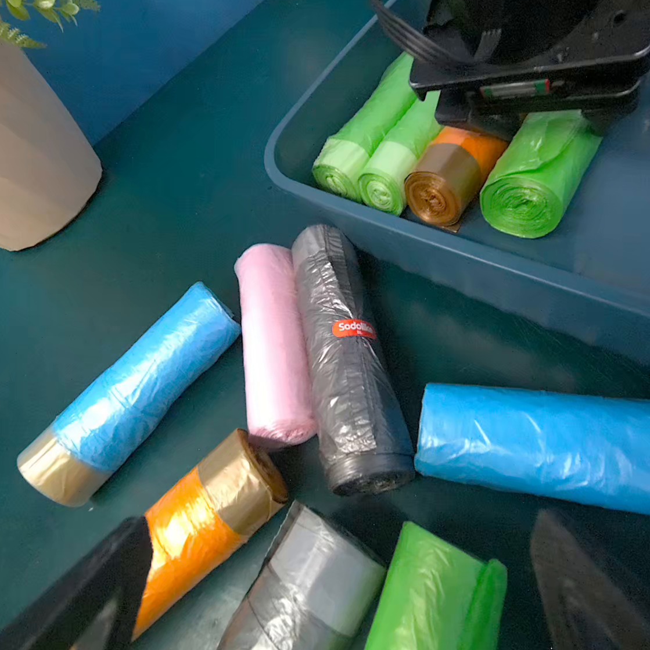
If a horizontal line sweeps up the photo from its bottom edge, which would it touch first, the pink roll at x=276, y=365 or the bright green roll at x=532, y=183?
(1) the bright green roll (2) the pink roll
2
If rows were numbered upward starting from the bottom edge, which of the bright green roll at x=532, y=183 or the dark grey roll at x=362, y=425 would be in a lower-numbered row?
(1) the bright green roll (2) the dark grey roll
2
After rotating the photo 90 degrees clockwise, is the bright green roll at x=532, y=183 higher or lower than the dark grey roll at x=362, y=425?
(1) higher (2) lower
2
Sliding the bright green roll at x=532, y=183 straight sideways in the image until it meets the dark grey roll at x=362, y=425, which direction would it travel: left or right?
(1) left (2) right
1
